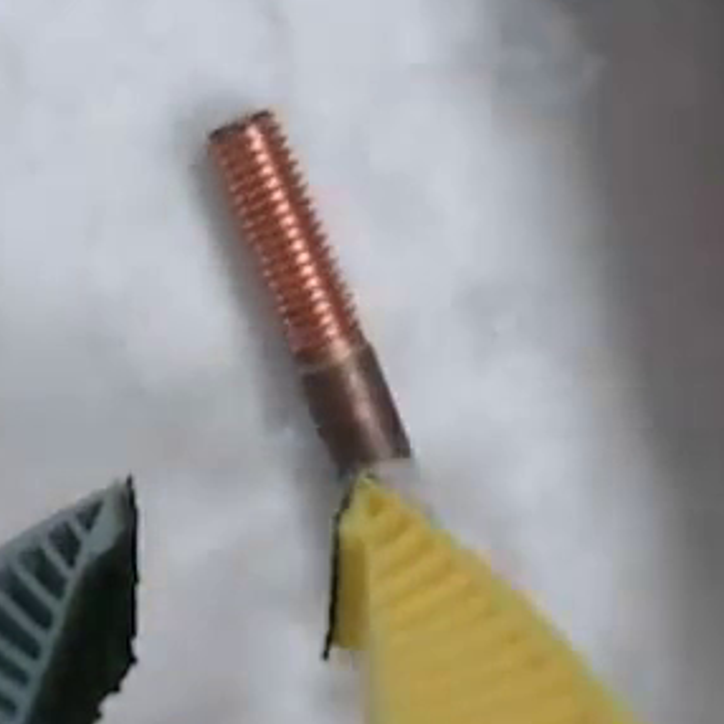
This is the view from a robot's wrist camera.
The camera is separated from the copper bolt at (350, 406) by 5 in.
